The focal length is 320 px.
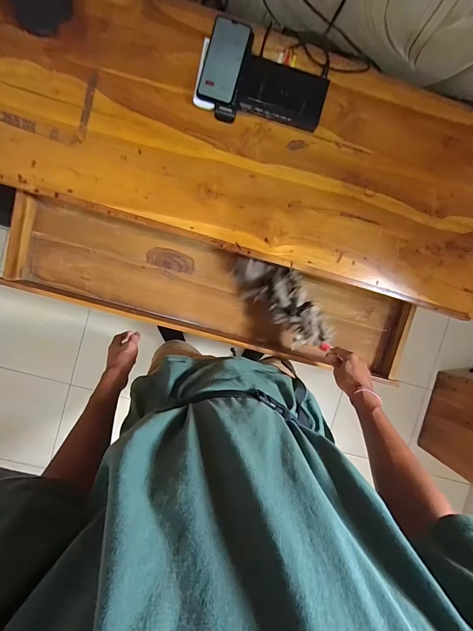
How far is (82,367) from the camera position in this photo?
57.37 inches

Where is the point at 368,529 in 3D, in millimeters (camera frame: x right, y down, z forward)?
(112, 182, 274)

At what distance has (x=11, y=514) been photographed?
270 mm

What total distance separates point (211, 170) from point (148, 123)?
0.529ft

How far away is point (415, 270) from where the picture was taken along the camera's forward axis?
0.766m

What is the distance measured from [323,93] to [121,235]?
0.554 metres

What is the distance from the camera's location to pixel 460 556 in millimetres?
300

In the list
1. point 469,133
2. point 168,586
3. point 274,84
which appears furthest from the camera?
point 469,133

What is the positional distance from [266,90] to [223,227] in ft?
0.932

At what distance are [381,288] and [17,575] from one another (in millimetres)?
758

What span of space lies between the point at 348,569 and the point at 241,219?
636 millimetres

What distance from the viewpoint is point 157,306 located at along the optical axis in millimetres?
858

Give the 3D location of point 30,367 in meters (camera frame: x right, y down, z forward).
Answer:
(-1.060, 0.270, 1.666)

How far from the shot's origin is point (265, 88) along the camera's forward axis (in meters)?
0.658

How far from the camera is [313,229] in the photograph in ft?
2.387

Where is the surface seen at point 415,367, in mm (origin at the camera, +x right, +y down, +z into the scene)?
(891, 258, 1606)

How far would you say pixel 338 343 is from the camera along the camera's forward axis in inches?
35.20

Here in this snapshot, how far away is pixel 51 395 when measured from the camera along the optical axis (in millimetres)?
1774

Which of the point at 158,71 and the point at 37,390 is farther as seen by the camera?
the point at 37,390

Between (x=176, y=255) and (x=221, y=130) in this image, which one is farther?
(x=176, y=255)

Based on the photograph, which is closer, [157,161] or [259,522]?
[259,522]

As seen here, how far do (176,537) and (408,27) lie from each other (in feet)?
2.966

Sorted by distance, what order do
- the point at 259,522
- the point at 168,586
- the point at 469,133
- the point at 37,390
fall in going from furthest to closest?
the point at 37,390 → the point at 469,133 → the point at 259,522 → the point at 168,586
